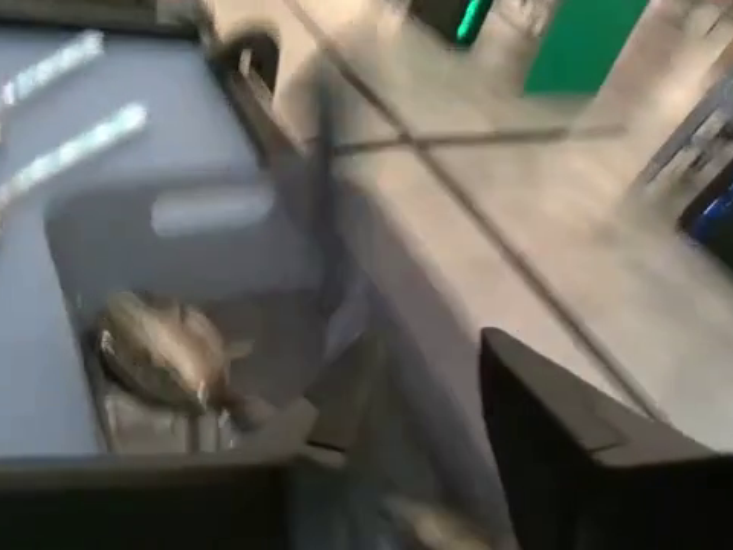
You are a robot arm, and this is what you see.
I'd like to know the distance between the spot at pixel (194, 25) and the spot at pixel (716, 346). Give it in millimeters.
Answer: 1997 mm
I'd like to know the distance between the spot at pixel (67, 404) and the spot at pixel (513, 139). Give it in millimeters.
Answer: 2459 mm
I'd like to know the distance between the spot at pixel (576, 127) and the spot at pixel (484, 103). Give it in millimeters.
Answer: 564 mm
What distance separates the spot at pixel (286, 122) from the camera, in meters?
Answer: 0.377 m
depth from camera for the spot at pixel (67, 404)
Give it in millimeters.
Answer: 212 mm
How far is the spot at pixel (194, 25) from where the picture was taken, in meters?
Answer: 0.439 m
